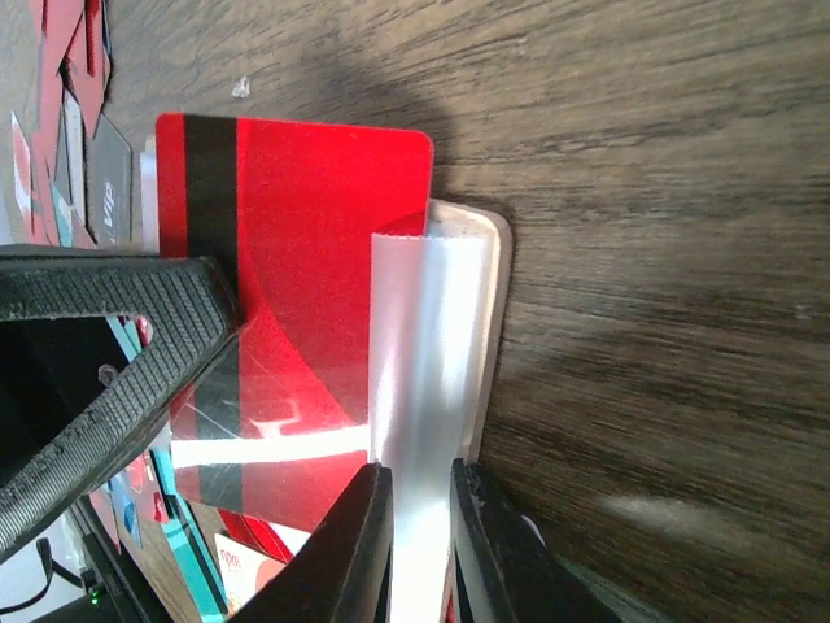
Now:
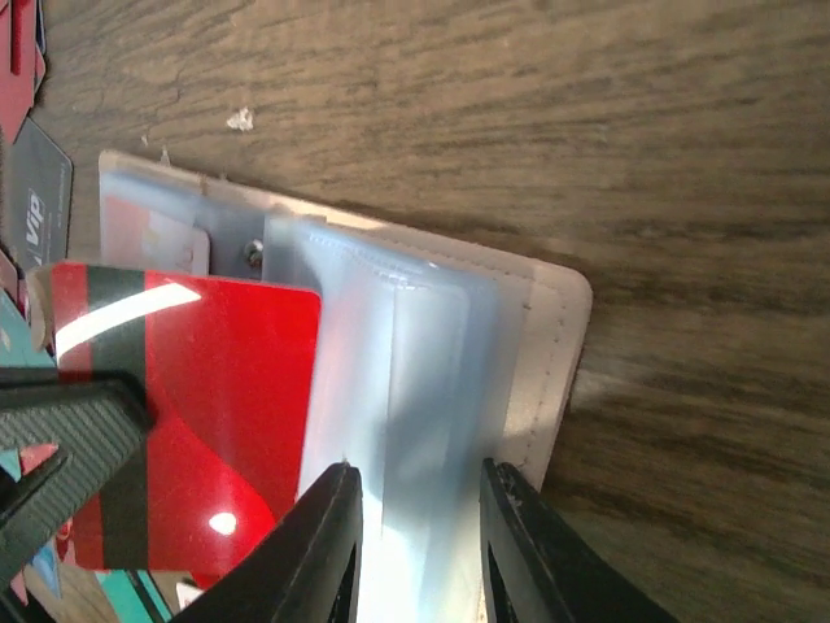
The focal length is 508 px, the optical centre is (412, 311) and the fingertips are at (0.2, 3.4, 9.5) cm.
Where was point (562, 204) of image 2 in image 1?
[491, 128]
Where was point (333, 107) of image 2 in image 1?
[306, 62]
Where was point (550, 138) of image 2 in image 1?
[477, 60]
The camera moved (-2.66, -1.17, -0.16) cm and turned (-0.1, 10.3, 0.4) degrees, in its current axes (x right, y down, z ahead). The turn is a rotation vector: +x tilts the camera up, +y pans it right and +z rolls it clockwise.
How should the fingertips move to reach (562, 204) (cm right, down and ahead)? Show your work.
Same point in image 1: (491, 128)
Lens distortion: small
Without the rotation = (491, 128) rotated by (0.1, -10.3, -0.4) degrees = (398, 129)
Shift in x = 398 - 562 = -164 px
Pixels from centre = 398 - 412 = -14 px
Depth = (focal length * move right - pixels from centre * move ahead) / shift = (508 * (-2.66) - (-14) * (-0.16)) / (-164) = (-1351.28 - 2.24) / (-164) = -1353.52 / (-164) = 8.3 cm
Right of the camera = (x - centre x) * depth / focal length = (562 - 412) * 8.3 / 508 = 2.5 cm
Down from the camera = (y - centre y) * depth / focal length = (204 - 311) * 8.3 / 508 = -1.7 cm
Offset = (right, down, depth) - fingertips = (2.5, -1.7, 8.3) - (0.2, 3.4, 9.5) = (2.3, -5.1, -1.2) cm
Between the fingers? no
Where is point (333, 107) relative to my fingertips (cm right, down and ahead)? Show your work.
Same point in image 1: (306, 62)
Lens distortion: small
Without the rotation = (306, 62) rotated by (0.1, -10.3, -0.4) degrees = (204, 48)
Shift in x = 204 - 333 = -129 px
Pixels from centre = 204 - 412 = -208 px
Depth = (focal length * move right - pixels from centre * move ahead) / shift = (508 * (-2.66) - (-208) * (-0.16)) / (-129) = (-1351.28 - 33.28) / (-129) = -1384.56 / (-129) = 10.7 cm
Right of the camera = (x - centre x) * depth / focal length = (333 - 412) * 10.7 / 508 = -1.7 cm
Down from the camera = (y - centre y) * depth / focal length = (107 - 311) * 10.7 / 508 = -4.3 cm
Offset = (right, down, depth) - fingertips = (-1.7, -4.3, 10.7) - (0.2, 3.4, 9.5) = (-1.9, -7.7, 1.2) cm
Between the fingers? no
